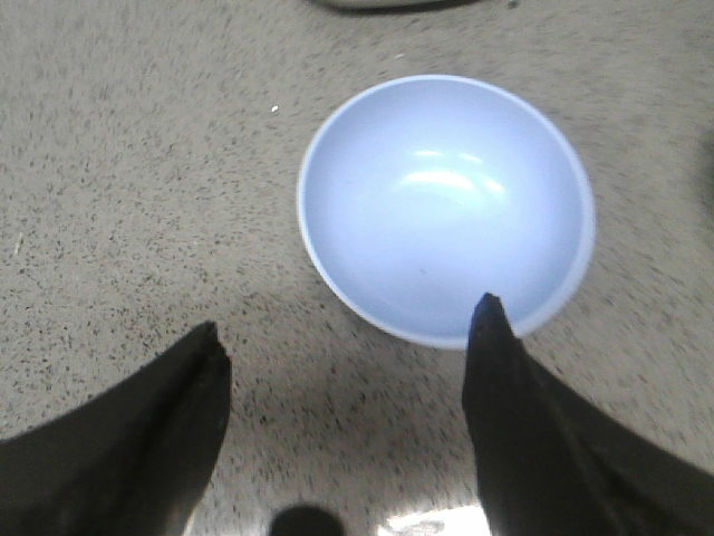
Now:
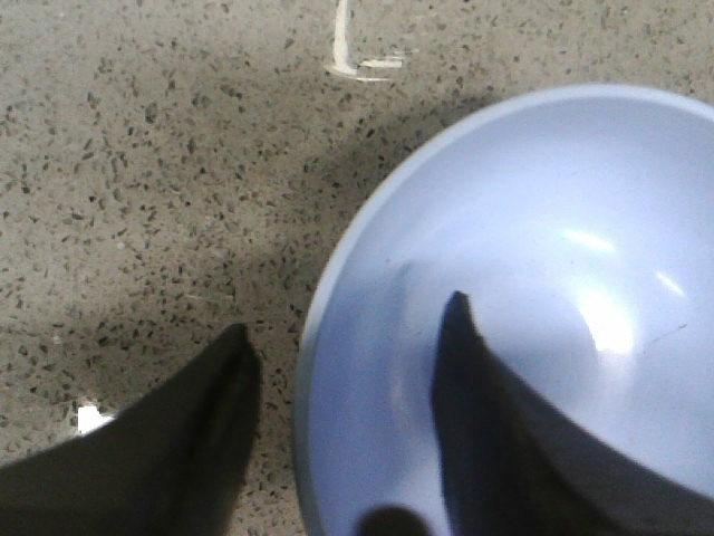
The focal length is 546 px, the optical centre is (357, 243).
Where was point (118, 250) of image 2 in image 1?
[222, 199]
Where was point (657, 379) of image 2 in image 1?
[506, 227]
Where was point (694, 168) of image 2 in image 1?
[477, 105]
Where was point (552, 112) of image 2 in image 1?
[400, 87]
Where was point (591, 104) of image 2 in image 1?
[417, 82]
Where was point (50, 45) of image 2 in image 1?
[188, 115]
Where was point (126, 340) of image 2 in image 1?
[228, 238]
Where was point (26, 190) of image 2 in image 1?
[179, 177]
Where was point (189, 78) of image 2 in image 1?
[251, 121]
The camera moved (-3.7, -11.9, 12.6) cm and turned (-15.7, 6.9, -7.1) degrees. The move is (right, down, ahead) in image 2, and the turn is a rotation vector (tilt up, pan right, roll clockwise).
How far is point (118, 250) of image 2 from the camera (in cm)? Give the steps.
Same point in image 1: (222, 199)
Lens distortion: small
Without the rotation = (222, 199) rotated by (15.7, -6.9, 7.1) degrees = (155, 13)
Shift in y = 13 − 250 = -237 px
Pixels from centre = 13 − 243 = -230 px
Depth = (focal length × move down − pixels from centre × move ahead) / shift = (546 × (-11.9) − (-230) × 12.6) / (-237) = (-6497.4 − (-2898)) / (-237) = -3599.4 / (-237) = 15.2 cm
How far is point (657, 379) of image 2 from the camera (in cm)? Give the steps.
Same point in image 1: (506, 227)
Lens distortion: small
Without the rotation = (506, 227) rotated by (15.7, -6.9, 7.1) degrees = (452, 90)
Shift in y = 90 − 379 = -289 px
Pixels from centre = 90 − 243 = -153 px
Depth = (focal length × move down − pixels from centre × move ahead) / shift = (546 × (-11.9) − (-153) × 12.6) / (-289) = (-6497.4 − (-1927.8)) / (-289) = -4569.6 / (-289) = 15.8 cm
